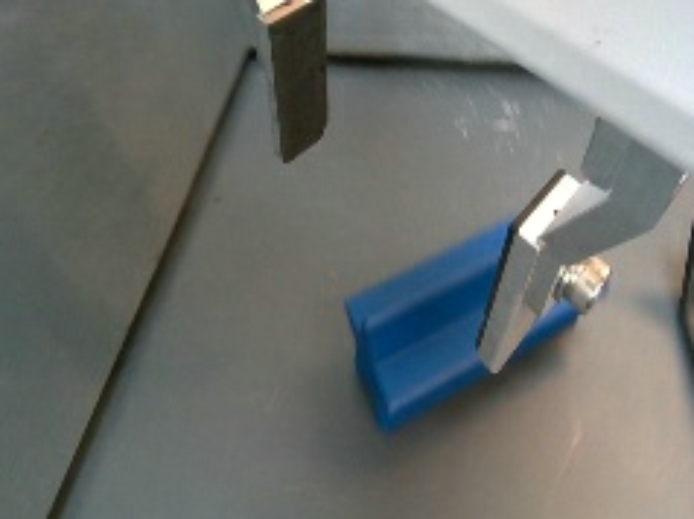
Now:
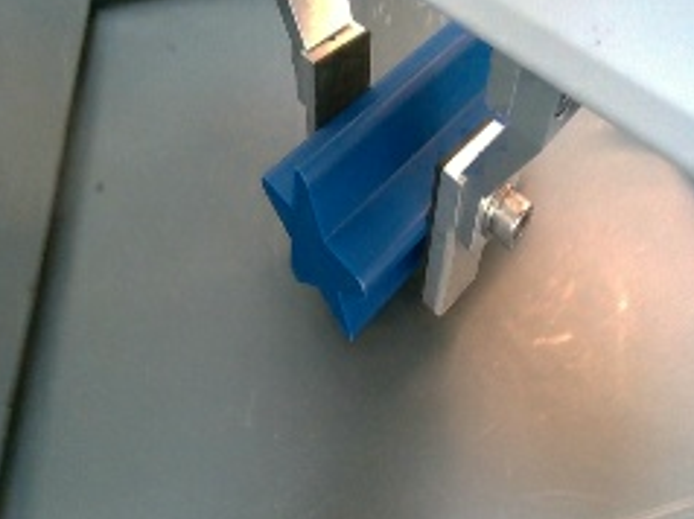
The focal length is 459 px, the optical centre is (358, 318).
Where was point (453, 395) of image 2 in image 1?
[416, 451]
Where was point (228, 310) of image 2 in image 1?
[278, 323]
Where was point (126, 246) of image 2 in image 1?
[223, 250]
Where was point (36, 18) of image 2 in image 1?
[205, 66]
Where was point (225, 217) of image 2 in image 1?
[295, 253]
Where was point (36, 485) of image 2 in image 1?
[130, 390]
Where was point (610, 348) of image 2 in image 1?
[553, 470]
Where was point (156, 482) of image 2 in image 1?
[200, 421]
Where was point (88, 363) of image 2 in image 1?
[179, 323]
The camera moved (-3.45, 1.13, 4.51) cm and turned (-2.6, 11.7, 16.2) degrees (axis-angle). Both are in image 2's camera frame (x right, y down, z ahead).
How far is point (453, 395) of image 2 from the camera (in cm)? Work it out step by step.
Same point in image 1: (416, 451)
Lens distortion: small, but non-square pixels can throw off triangulation
Depth by eye ≈ 14.2 cm
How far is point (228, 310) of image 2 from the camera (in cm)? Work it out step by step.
Same point in image 1: (278, 323)
Lens distortion: small
With the camera's turn undone = (278, 323) rotated by (2.6, -11.7, -16.2) degrees = (180, 339)
Parallax in x = 180 − 228 = -48 px
Pixels from centre = 180 − 358 = -178 px
Depth = (focal length × move right − pixels from centre × move ahead) / parallax = (459 × (-3.45) − (-178) × 4.51) / (-48) = (-1583.55 − (-802.78)) / (-48) = -780.77 / (-48) = 16.3 cm
